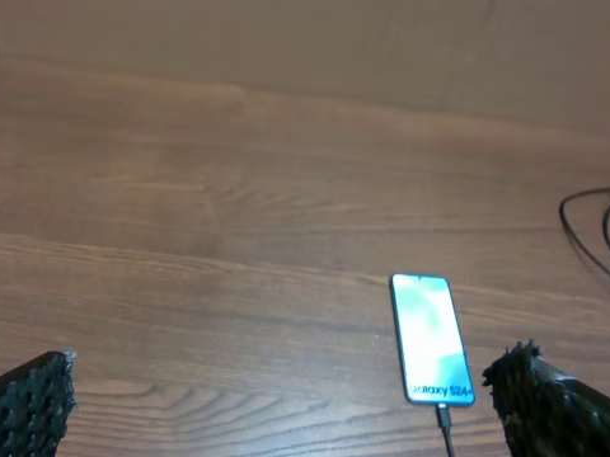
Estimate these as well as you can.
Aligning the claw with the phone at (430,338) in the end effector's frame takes 18.7 cm right and 25.7 cm down.
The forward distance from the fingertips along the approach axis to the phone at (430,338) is 31.0 cm.
